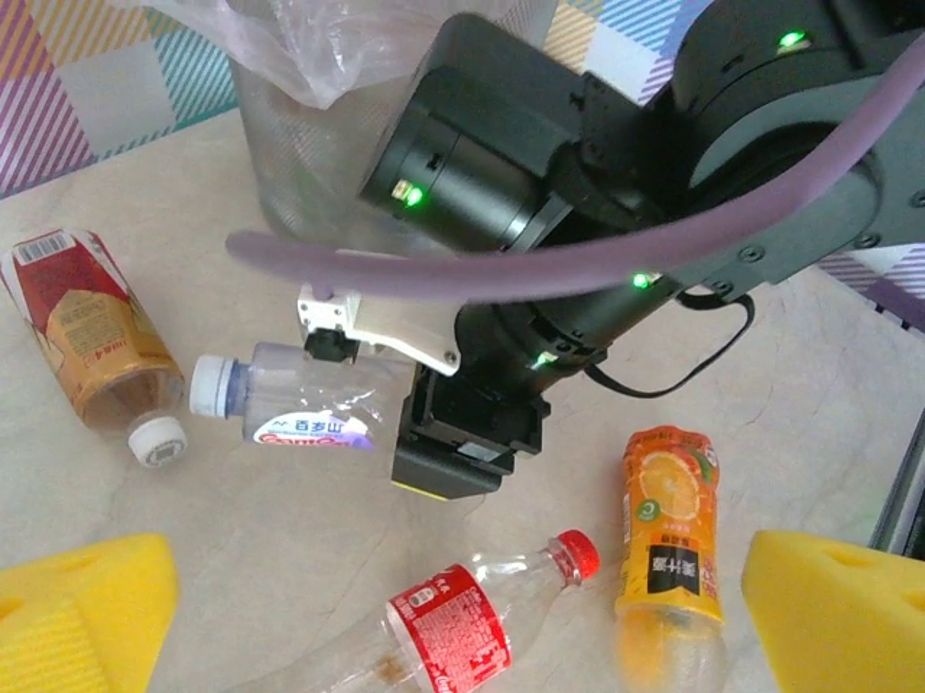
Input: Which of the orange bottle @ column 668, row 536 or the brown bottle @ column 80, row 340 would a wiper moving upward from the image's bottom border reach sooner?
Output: The orange bottle
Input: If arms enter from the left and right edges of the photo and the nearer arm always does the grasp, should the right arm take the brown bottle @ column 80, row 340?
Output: No
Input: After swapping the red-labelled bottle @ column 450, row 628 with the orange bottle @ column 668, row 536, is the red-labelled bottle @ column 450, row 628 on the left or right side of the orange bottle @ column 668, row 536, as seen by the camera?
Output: Right
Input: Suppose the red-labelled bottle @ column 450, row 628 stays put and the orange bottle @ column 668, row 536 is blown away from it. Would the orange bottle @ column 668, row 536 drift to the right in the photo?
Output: Yes
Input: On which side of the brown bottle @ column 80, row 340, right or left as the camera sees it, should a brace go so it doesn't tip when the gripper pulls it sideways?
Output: Right
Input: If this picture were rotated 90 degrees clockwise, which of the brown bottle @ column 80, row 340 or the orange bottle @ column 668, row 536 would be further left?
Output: The orange bottle
